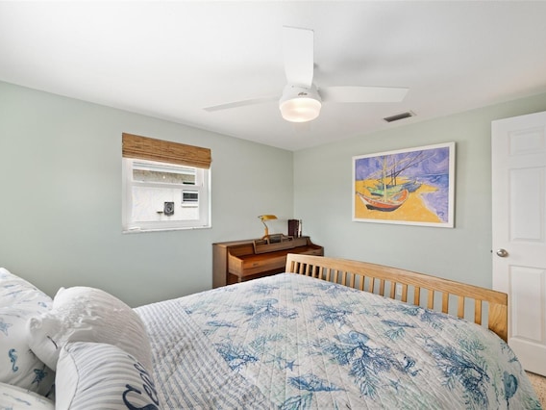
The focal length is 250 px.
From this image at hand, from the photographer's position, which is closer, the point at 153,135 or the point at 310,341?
the point at 310,341

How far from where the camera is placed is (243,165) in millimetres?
3464

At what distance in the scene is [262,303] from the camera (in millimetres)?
1588

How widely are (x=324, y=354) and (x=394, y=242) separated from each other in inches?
87.9

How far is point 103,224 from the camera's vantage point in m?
2.39

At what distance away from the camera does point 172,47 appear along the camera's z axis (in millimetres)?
1526

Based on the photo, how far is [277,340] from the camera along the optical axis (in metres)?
1.15

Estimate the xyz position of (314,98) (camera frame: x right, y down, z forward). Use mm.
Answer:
(244, -609, 1398)

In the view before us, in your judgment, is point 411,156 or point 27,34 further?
point 411,156

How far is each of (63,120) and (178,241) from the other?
1501mm

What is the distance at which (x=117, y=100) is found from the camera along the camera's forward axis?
2286mm

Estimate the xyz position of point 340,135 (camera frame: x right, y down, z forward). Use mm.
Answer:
(913, -928, 3236)

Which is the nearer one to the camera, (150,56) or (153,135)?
(150,56)

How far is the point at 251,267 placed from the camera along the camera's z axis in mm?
2880

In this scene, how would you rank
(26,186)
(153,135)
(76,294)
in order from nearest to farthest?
1. (76,294)
2. (26,186)
3. (153,135)

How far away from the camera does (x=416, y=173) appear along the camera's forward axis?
2665 mm

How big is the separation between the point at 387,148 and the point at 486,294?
2.05 metres

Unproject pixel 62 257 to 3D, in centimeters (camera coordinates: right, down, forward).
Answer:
(-180, 45, 218)

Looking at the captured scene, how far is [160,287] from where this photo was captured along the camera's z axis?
2.69 m

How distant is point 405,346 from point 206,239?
97.4 inches

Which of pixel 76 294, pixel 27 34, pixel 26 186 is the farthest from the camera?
pixel 26 186

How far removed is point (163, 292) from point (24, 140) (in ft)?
5.89

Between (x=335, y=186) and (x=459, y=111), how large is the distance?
1626 millimetres
